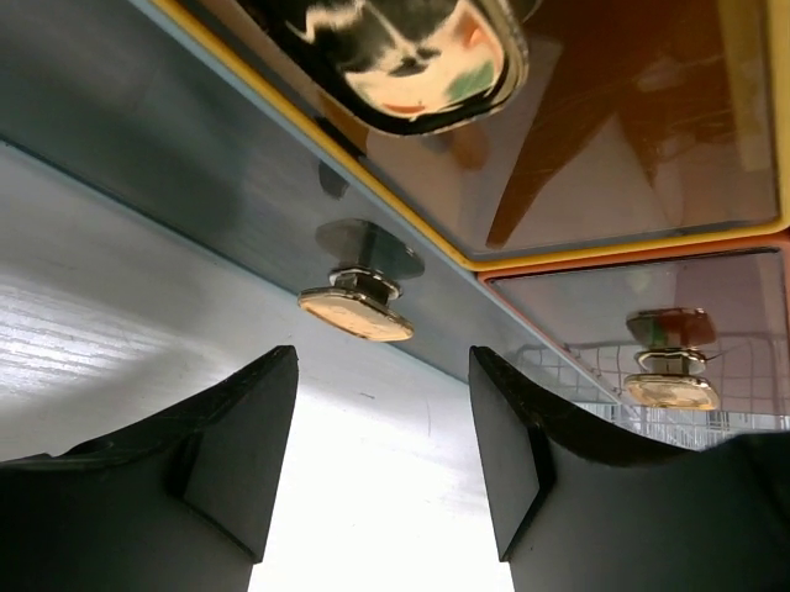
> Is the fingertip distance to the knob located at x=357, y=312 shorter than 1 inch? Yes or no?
Yes
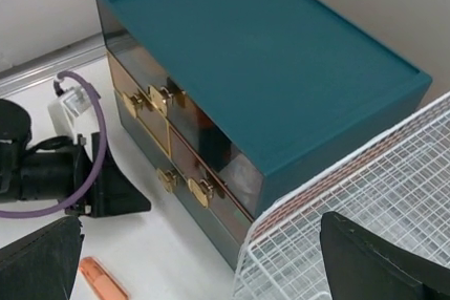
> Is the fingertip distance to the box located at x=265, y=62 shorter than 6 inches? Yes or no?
No
